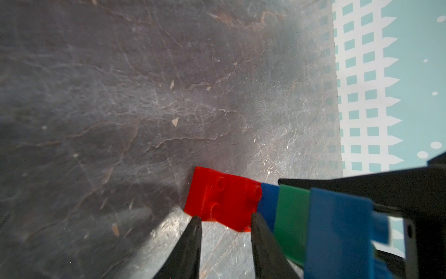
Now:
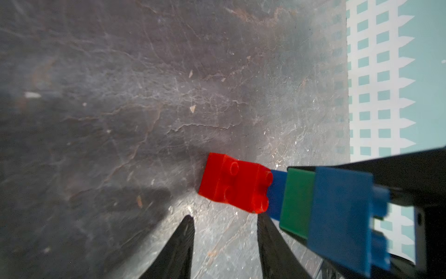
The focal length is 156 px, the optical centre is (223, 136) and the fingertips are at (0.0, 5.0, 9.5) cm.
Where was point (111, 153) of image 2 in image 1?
[79, 180]
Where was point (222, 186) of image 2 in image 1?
[208, 203]
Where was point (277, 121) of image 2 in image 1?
[267, 127]
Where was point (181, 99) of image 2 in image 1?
[161, 113]
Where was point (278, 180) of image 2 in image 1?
[269, 195]
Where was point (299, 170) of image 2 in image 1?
[292, 187]
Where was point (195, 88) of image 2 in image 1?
[177, 99]
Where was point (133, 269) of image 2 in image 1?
out of view
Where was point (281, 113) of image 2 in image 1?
[271, 118]
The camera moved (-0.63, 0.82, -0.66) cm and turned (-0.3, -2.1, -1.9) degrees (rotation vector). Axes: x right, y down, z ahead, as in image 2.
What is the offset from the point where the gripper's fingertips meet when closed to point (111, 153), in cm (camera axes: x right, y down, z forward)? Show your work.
Same point in image 1: (79, 180)
Lens distortion: small
Corrected for the turn = (79, 180) rotated by (0.3, 2.1, 1.9) degrees = (88, 173)
Disparity in x = 88 - 111 = -23 px
Pixels from centre = 88 - 223 = -135 px
Depth = (focal length * move right - pixels from centre * move ahead) / disparity = (156 * (-0.63) - (-135) * (-0.66)) / (-23) = (-98.28 - 89.1) / (-23) = -187.38 / (-23) = 8.1 cm
Right of the camera = (x - centre x) * depth / focal length = (111 - 223) * 8.1 / 156 = -5.8 cm
Down from the camera = (y - centre y) * depth / focal length = (153 - 136) * 8.1 / 156 = 0.9 cm
From the fingertips = (right, down, depth) - fingertips = (-5.8, 0.9, 8.1) - (0.0, 5.0, 9.5) = (-5.8, -4.1, -1.4) cm
Is that point where the fingertips would close? no
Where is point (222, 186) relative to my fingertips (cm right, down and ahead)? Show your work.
Same point in image 1: (208, 203)
Lens distortion: small
Corrected for the turn = (208, 203) rotated by (0.3, 2.1, 1.9) degrees = (212, 201)
Disparity in y = 201 - 186 = 15 px
Pixels from centre = 201 - 136 = 65 px
Depth = (focal length * move down - pixels from centre * move ahead) / disparity = (156 * 0.82 - 65 * (-0.66)) / 15 = (127.92 - (-42.9)) / 15 = 170.82 / 15 = 11.4 cm
Right of the camera ≈ -0.1 cm
Down from the camera ≈ 3.4 cm
From the fingertips = (right, down, depth) - fingertips = (-0.1, 3.4, 11.4) - (0.0, 5.0, 9.5) = (-0.1, -1.6, 1.9) cm
Is that point where the fingertips would close? no
